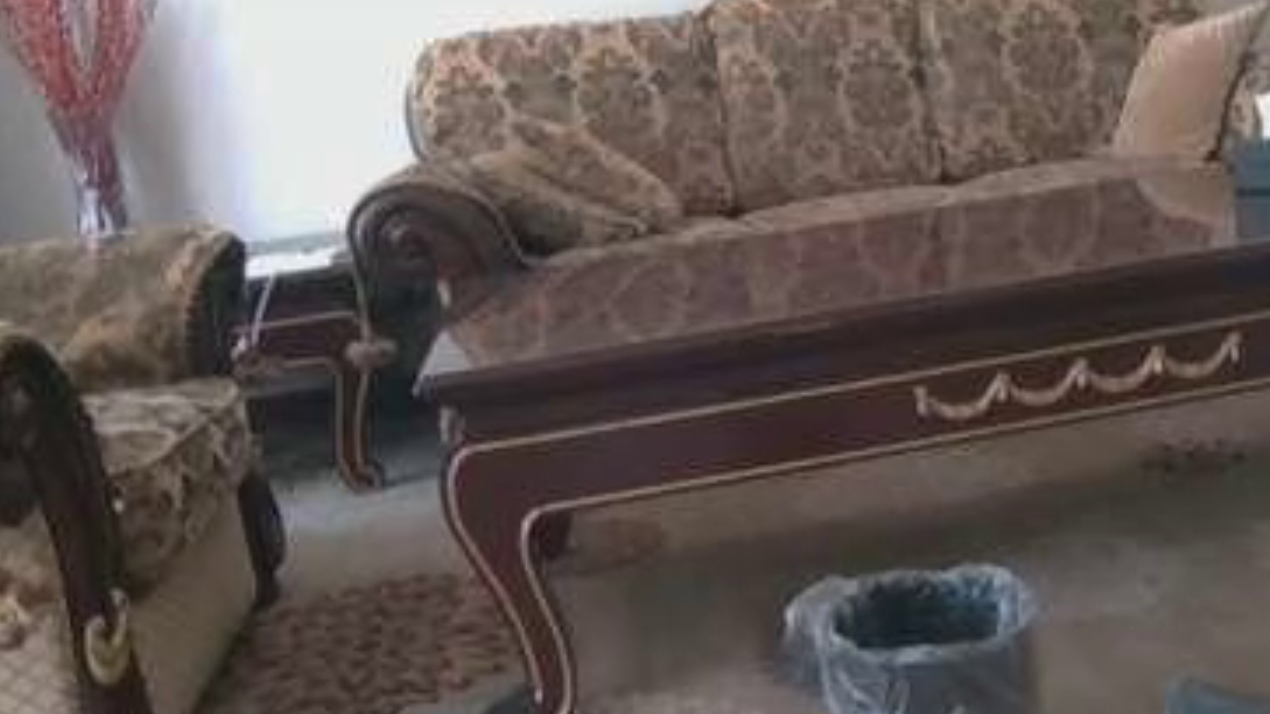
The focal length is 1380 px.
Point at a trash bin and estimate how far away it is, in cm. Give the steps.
Position in the image: (925, 673)
Edges: (826, 708), (1036, 690)
Apparent size = sqrt((1036 - 826)^2 + (708 - 690)^2) = 211 px
Physical size ≈ 20.8 cm
Distance = focal length * physical size / apparent size = 1380 * 20.8 / 211 = 136.0 cm
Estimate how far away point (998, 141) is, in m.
3.54
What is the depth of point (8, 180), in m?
3.53
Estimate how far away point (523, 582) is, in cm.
177.1
